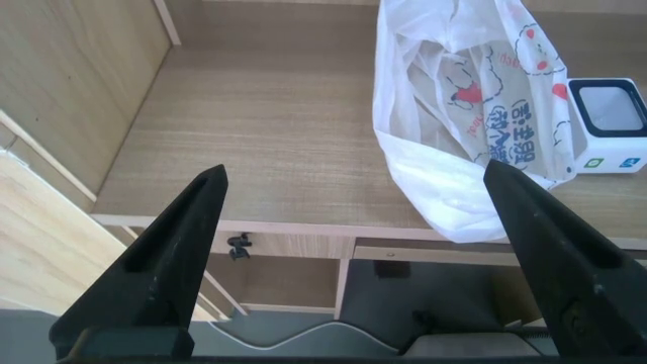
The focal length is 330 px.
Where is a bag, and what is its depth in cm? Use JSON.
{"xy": [475, 111], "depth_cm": 49.0}
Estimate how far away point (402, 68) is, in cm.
49.5
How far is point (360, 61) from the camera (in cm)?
56.2
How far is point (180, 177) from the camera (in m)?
0.42
